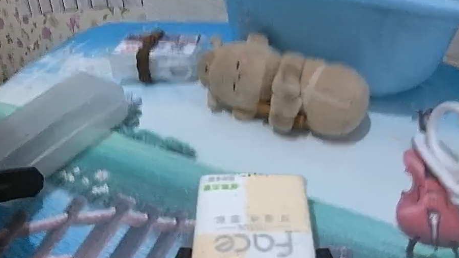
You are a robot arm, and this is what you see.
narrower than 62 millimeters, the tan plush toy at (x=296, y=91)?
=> yes
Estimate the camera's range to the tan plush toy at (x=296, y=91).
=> 17.1 centimeters from the camera.
